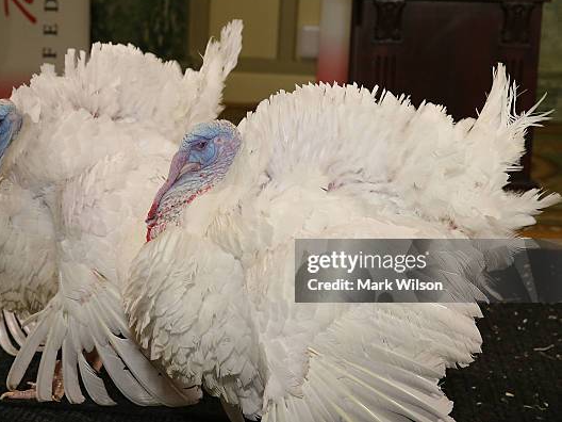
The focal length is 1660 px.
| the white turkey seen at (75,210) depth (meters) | 3.2 |
